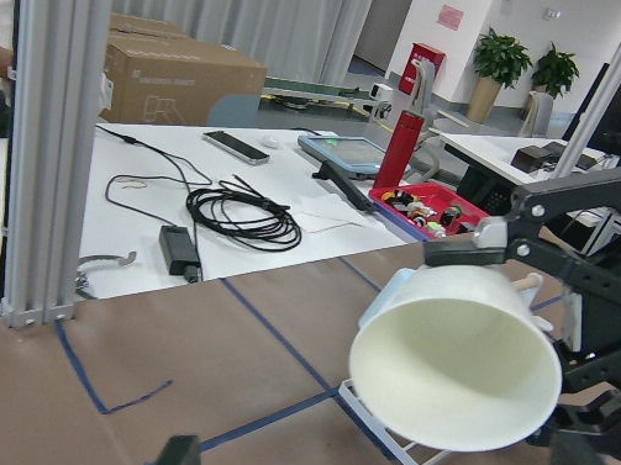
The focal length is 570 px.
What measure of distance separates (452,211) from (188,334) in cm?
91.6

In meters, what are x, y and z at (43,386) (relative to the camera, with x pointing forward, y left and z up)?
(0.559, 0.255, -0.148)

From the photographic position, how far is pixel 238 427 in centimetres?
58.7

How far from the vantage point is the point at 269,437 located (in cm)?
58.8

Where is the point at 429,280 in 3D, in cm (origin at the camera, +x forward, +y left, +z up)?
(27.8, -5.8, -2.4)

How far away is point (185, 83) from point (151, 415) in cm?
269.0

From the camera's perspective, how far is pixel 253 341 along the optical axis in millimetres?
712

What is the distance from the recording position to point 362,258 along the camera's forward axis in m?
0.987

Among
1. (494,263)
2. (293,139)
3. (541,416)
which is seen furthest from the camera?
(293,139)

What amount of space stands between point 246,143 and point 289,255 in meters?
0.512

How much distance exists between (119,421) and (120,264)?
1.235 feet

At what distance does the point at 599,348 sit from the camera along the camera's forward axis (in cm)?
28.9

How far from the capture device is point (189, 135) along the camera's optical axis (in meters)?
1.428

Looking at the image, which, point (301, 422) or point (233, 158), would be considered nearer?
point (301, 422)

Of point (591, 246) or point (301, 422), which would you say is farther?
point (301, 422)

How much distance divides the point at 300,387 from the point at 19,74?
42.6 cm

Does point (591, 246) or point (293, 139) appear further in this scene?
point (293, 139)

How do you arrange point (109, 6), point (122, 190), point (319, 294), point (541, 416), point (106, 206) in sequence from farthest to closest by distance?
point (122, 190) > point (106, 206) > point (319, 294) > point (109, 6) > point (541, 416)

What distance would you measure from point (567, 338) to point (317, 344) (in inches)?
18.57

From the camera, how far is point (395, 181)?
1.457 metres

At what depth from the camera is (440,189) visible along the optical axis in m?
1.554

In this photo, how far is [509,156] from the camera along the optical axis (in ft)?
7.393

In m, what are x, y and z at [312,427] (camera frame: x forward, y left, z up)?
(0.617, -0.003, -0.211)
